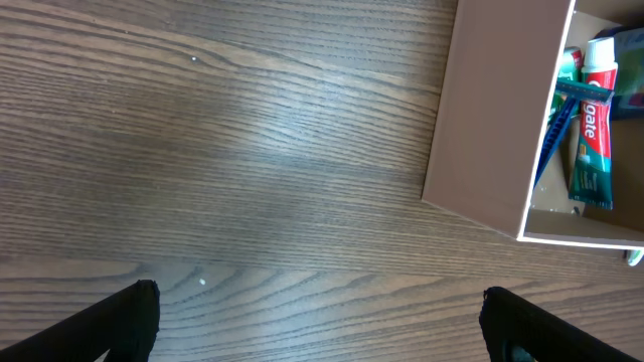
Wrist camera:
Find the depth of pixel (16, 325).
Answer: Approximately 8.6 inches.
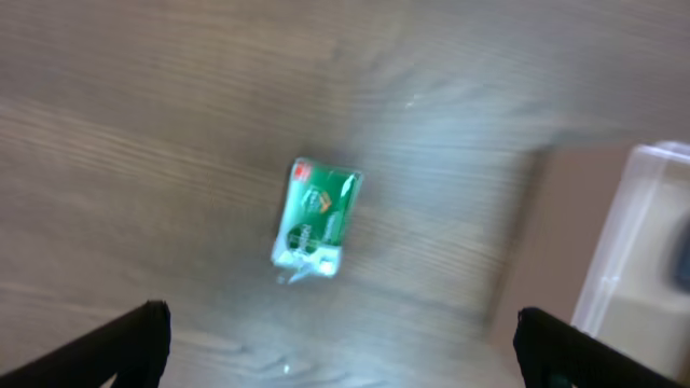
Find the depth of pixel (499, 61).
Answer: Approximately 12.1 inches.
